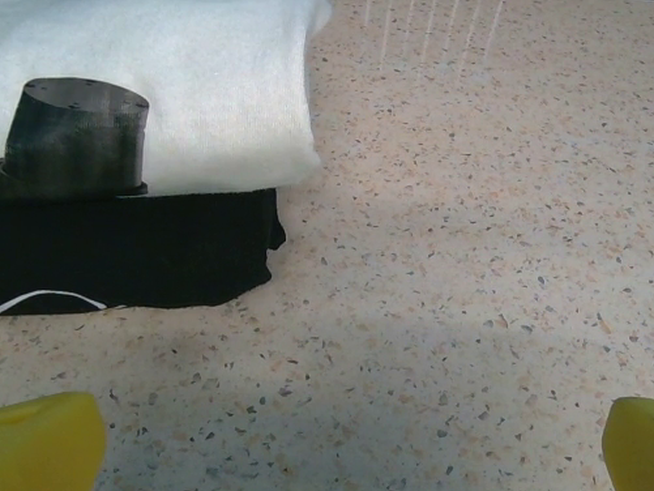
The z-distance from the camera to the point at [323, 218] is 222 mm.
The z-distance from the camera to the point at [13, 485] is 74 mm.
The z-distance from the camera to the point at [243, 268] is 172 mm.
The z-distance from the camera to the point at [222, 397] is 168 mm.
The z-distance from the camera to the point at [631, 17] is 369 mm.
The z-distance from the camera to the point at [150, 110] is 141 mm.
